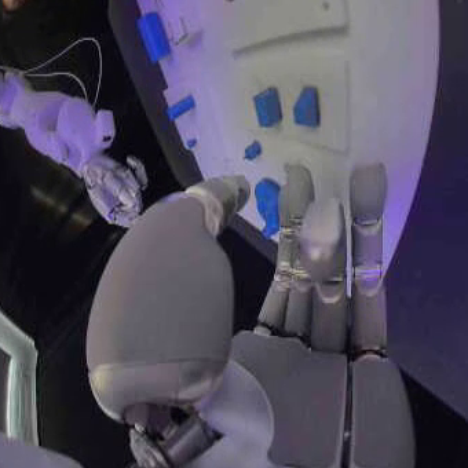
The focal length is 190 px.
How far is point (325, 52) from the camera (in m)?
0.094
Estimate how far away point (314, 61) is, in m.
0.101
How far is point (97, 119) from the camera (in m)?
0.271
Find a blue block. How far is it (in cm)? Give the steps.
Location: (306, 109)
Endpoints: (306, 87), (306, 125)
Size in the image = 125 - 87 = 38 px
Physical size ≈ 2.3 cm
Depth = focal length × physical size / size in the image = 190 × 2.3 / 38 = 11.5 cm
